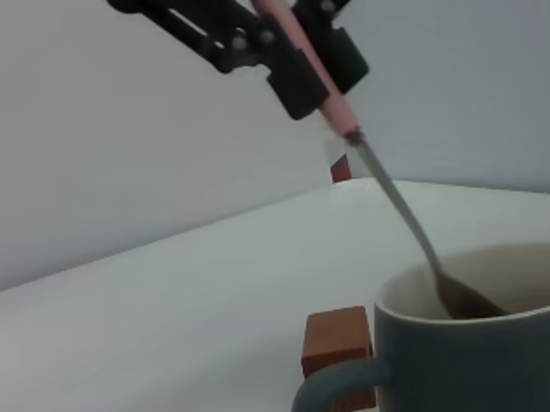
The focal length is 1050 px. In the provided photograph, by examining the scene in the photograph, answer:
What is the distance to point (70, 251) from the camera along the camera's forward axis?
899mm

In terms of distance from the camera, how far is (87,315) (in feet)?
2.435

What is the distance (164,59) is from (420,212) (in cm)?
26.3

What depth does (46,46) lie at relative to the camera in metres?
0.869

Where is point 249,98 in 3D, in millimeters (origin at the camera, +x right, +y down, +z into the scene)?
(-23, -98, 958)

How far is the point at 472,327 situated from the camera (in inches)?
11.87

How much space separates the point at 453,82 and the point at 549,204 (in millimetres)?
142

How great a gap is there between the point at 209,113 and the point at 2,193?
19.4 cm

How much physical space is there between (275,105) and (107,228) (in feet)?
0.635

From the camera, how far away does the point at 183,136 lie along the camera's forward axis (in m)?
0.933

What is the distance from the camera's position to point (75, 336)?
0.695 m

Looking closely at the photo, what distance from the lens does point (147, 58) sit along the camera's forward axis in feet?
2.980

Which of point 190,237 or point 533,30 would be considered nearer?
point 533,30

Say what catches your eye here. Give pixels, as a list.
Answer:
- pink spoon (373, 172)

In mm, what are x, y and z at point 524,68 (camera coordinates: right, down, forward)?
(186, -102, 782)

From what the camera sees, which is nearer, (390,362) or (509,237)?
(390,362)

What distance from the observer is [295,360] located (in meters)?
0.563

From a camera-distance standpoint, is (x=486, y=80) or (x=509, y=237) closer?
(x=509, y=237)
